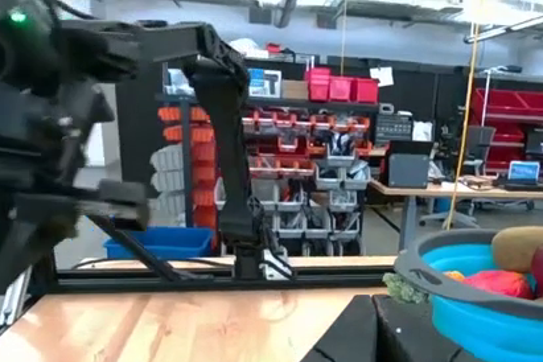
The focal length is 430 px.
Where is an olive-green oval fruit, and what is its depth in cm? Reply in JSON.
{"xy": [515, 242], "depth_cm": 42.1}
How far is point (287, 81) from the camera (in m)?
2.305
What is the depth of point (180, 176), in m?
2.744
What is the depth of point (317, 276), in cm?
85.4
